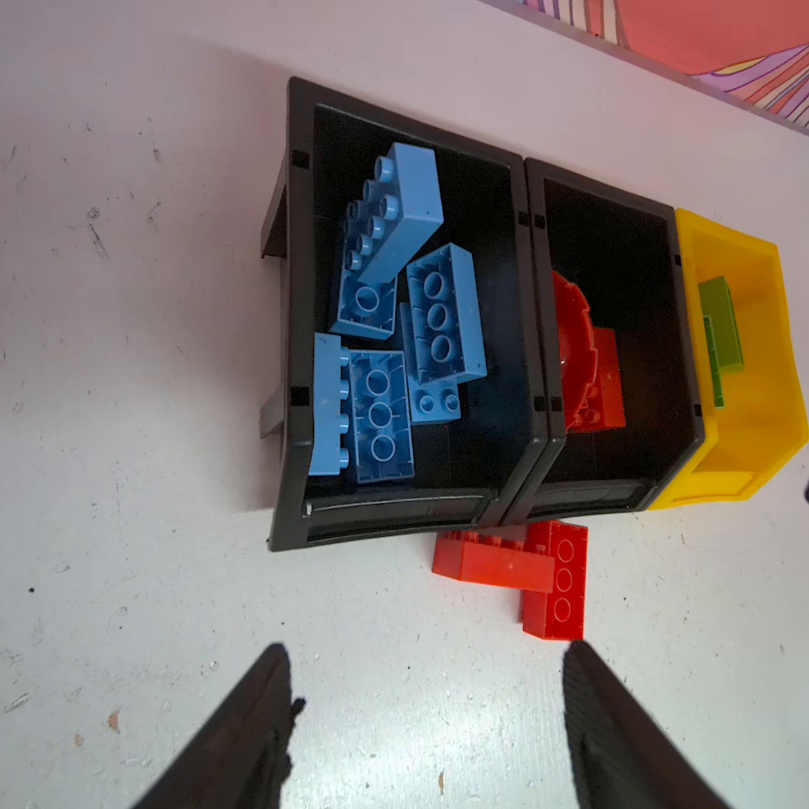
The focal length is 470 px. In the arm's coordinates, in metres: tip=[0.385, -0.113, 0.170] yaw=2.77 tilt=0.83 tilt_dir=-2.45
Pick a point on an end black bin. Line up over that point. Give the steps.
End black bin: pixel (477, 456)
Going straight down, the gripper lands at: (278, 584)
Offset right in the picture ~ 0.095 m
Offset up in the picture ~ 0.061 m
Picture right, in the arm's axes = (cos(yaw), sin(yaw)) = (cos(2.77), sin(2.77)) = (-0.932, 0.363)
Picture up, in the arm's axes = (-sin(yaw), cos(yaw)) = (-0.363, -0.932)
Move = offset right * picture right + offset up * picture up = 0.095 * (-0.932, 0.363) + 0.061 * (-0.363, -0.932) = (-0.111, -0.022) m
New position = tip + move = (0.385, -0.113) + (-0.111, -0.022) = (0.274, -0.135) m
Length of the move = sqrt((-0.111)**2 + (-0.022)**2) = 0.113 m
Lined up before moving (within 0.02 m)? 0.113 >= 0.02, so no
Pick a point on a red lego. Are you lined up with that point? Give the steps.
Red lego: pixel (487, 560)
Going straight down, the gripper lands at: (278, 584)
Offset right in the picture ~ 0.106 m
Offset up in the picture ~ 0.009 m
Picture right, in the arm's axes = (cos(yaw), sin(yaw)) = (cos(2.77), sin(2.77)) = (-0.932, 0.363)
Picture up, in the arm's axes = (-sin(yaw), cos(yaw)) = (-0.363, -0.932)
Move = offset right * picture right + offset up * picture up = 0.106 * (-0.932, 0.363) + 0.009 * (-0.363, -0.932) = (-0.102, 0.030) m
New position = tip + move = (0.385, -0.113) + (-0.102, 0.030) = (0.283, -0.083) m
Length of the move = sqrt((-0.102)**2 + 0.030**2) = 0.106 m
Lined up (within 0.02 m)? 0.106 >= 0.02, so no
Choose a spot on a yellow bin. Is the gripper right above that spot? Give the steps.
Yellow bin: pixel (758, 427)
Going straight down, the gripper lands at: (278, 584)
Offset right in the picture ~ 0.347 m
Offset up in the picture ~ 0.095 m
Picture right, in the arm's axes = (cos(yaw), sin(yaw)) = (cos(2.77), sin(2.77)) = (-0.932, 0.363)
Picture up, in the arm's axes = (-sin(yaw), cos(yaw)) = (-0.363, -0.932)
Move = offset right * picture right + offset up * picture up = 0.347 * (-0.932, 0.363) + 0.095 * (-0.363, -0.932) = (-0.358, 0.037) m
New position = tip + move = (0.385, -0.113) + (-0.358, 0.037) = (0.027, -0.076) m
Length of the move = sqrt((-0.358)**2 + 0.037**2) = 0.360 m
Lined up (within 0.02 m)? 0.360 >= 0.02, so no
